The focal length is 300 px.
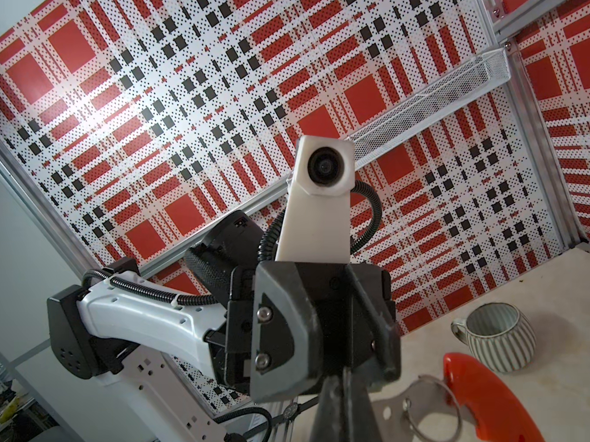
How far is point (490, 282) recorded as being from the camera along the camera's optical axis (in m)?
0.665

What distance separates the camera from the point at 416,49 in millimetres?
588

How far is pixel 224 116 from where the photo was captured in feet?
2.236

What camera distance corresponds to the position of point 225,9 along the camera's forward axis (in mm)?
635

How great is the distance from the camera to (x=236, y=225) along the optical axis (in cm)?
25.7

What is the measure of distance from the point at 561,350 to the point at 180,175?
2.607ft

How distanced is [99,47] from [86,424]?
95.9 centimetres

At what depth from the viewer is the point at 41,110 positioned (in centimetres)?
74.2

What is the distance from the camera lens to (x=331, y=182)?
180mm

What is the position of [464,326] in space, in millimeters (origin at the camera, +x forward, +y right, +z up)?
(460, 289, -168)

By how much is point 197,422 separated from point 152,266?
406 mm

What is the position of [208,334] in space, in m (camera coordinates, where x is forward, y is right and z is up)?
(0.298, -0.080, -0.102)

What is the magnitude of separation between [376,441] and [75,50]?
0.867 metres

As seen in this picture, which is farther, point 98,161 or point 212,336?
point 98,161

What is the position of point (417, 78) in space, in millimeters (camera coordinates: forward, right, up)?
(599, 259, 281)

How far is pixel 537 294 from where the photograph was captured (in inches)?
20.21

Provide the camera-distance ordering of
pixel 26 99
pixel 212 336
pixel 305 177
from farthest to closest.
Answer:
pixel 26 99, pixel 212 336, pixel 305 177

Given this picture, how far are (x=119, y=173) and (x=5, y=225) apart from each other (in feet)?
1.065

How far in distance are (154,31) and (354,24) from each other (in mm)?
405

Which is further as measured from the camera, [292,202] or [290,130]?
[290,130]

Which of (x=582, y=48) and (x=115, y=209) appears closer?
(x=582, y=48)

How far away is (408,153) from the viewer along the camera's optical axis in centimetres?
63.5

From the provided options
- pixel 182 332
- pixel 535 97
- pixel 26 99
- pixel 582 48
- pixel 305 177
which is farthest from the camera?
pixel 26 99
